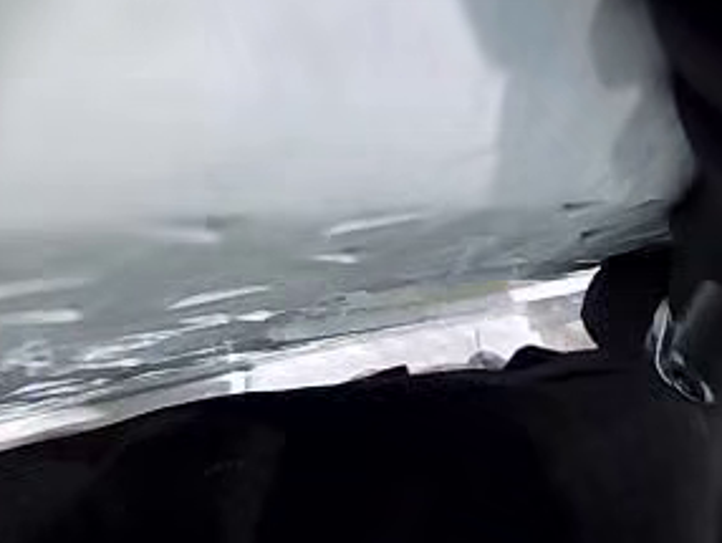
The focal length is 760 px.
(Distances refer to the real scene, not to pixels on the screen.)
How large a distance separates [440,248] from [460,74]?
0.91 inches

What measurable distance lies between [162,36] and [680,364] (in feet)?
0.237

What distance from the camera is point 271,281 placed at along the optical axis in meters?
0.087

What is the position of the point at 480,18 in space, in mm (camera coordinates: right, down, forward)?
(10, -21, 61)

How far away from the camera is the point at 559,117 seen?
69mm

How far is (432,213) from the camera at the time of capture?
0.071 metres

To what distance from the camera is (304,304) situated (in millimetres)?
104

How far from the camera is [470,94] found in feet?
0.209

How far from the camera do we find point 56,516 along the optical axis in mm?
179

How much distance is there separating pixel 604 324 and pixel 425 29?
0.200 feet

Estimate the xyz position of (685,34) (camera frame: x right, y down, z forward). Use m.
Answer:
(0.028, -0.021, 0.062)

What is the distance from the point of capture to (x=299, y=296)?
0.098 metres

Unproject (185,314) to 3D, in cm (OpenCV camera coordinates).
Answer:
(-1.9, 0.5, 9.6)

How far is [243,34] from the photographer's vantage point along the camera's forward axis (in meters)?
0.054

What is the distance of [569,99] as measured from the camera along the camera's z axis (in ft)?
0.223

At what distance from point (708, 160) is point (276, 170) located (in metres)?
0.041

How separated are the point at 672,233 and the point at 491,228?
0.079 ft
